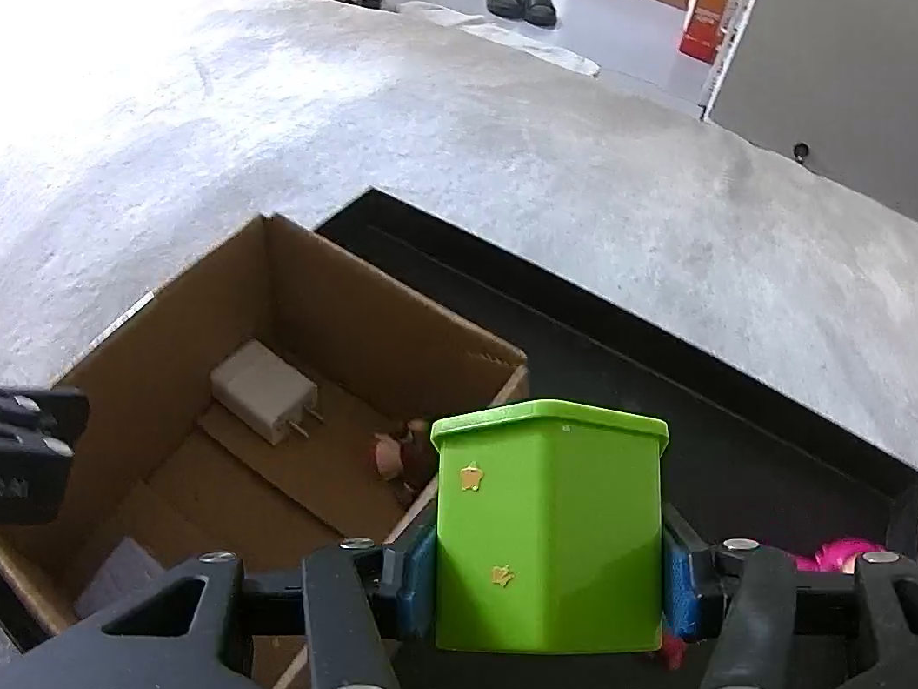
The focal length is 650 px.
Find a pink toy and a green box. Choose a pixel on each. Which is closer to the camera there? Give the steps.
Pink toy: at (840, 554), depth ≈ 29.3 cm
Green box: at (549, 535), depth ≈ 9.9 cm
Compare the depths: 9.9 < 29.3
Closer to the camera: green box
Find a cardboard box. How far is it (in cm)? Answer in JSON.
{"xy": [274, 448], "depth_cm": 28.4}
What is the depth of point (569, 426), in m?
0.107
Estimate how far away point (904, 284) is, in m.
0.515
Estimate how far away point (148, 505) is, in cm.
24.9
